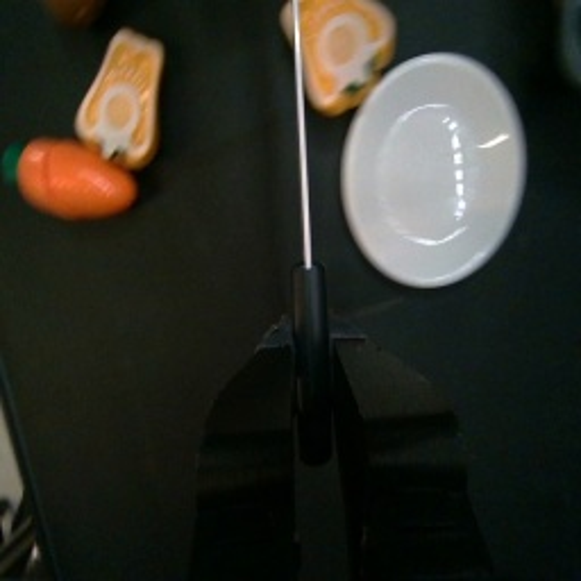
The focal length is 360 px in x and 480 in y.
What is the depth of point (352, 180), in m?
0.22
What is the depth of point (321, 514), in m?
0.25
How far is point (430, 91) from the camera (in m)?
0.21
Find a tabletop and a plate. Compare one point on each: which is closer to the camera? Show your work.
Tabletop: at (162, 343), depth ≈ 25.6 cm
Plate: at (445, 171), depth ≈ 21.4 cm
Compare the depths: 21.4 < 25.6
Closer: plate
